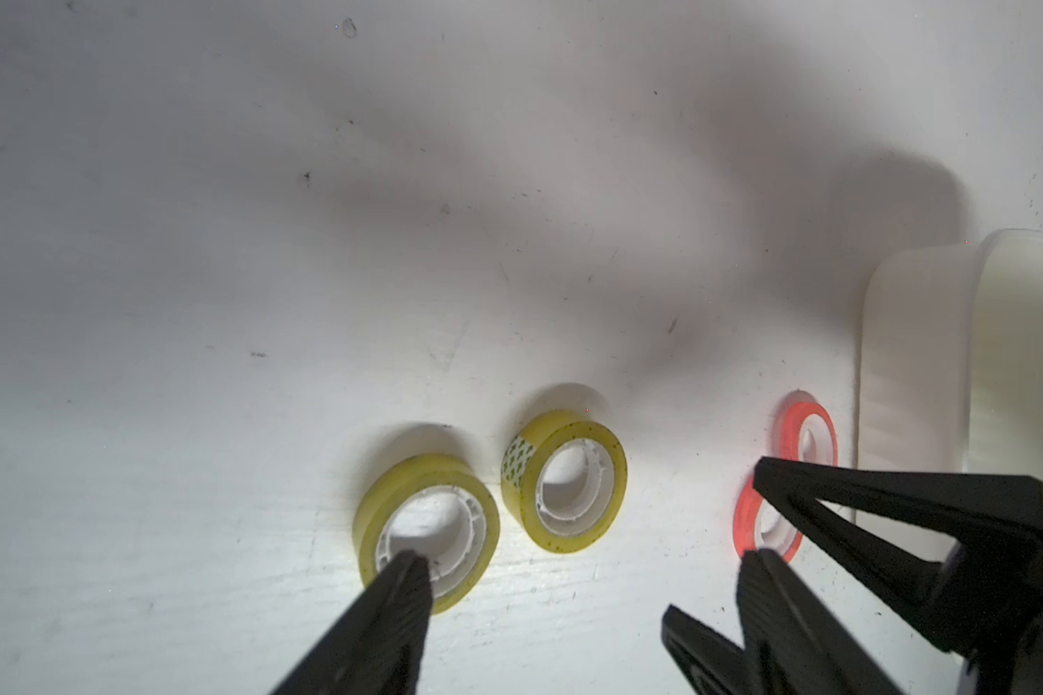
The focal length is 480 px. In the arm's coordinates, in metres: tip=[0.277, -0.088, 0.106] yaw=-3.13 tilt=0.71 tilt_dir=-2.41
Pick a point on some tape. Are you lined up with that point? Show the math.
Tape: at (564, 447)
Going straight down, the gripper lands at: (450, 440)
Gap right in the image: about 0.040 m
Gap up in the image: about -0.005 m
Image right, in the arm's axes = (cos(yaw), sin(yaw)) = (cos(-3.13), sin(-3.13)) = (-1.000, -0.012)
Image up, in the arm's axes = (-sin(yaw), cos(yaw)) = (0.012, -1.000)
Move = gap right * image right + gap up * image up = 0.040 * (-1.000, -0.012) + (-0.005) * (0.012, -1.000) = (-0.040, 0.005) m
New position = tip + move = (0.277, -0.088) + (-0.040, 0.005) = (0.237, -0.083) m
Distance to move = sqrt((-0.040)^2 + 0.005^2) = 0.040 m
Lined up (within 0.02 m)? 0.040 >= 0.02, so no
